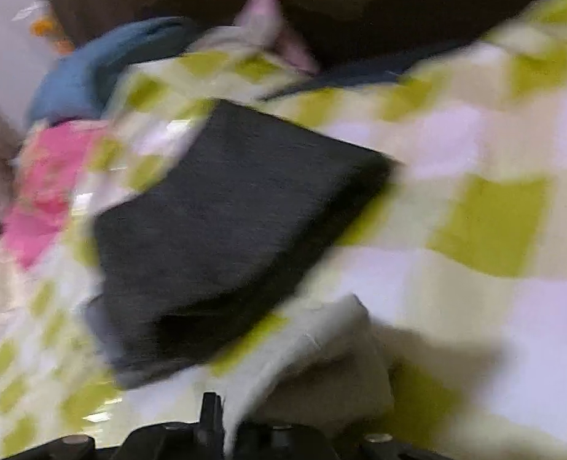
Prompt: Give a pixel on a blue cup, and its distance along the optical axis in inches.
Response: I can't find the blue cup in this picture.

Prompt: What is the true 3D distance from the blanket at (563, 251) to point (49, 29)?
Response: Around 66.9 inches.

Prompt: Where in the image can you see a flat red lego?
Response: I don't see the flat red lego anywhere in the frame.

